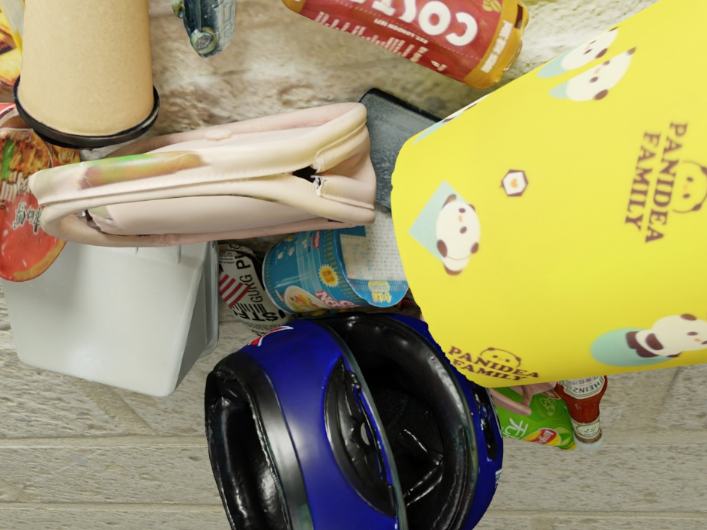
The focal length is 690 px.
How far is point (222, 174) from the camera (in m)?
0.39
